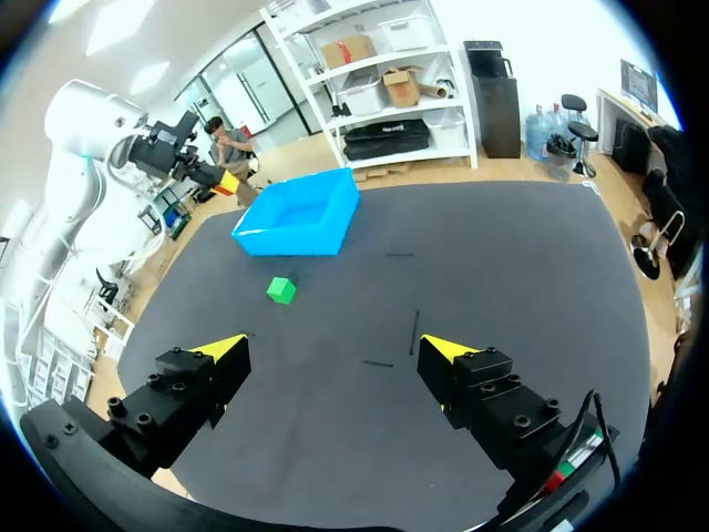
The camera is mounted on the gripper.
If you measured straight from point (x=298, y=277) to point (x=490, y=235) with a ruler, what would you get? No need to be exact. -> about 12 in
depth from camera for point (x=319, y=289)
No need to be exact. -> about 14 in
Where along the depth axis is point (x=298, y=277), counting from the camera? No need to be exact. -> about 16 in
i need the depth for point (x=519, y=128)
No need to be exact. -> about 46 in
I'd like the distance from the camera to point (x=520, y=133). No need to be exact. -> about 48 in
Tell me the distance from the viewpoint to point (x=283, y=164). No need to be exact. -> about 115 in
Checking: how far is point (x=390, y=319) from my camera right now? No need to be exact. -> about 11 in
Tell me the distance from the viewpoint to point (x=490, y=235). No need to be exact. -> about 12 in
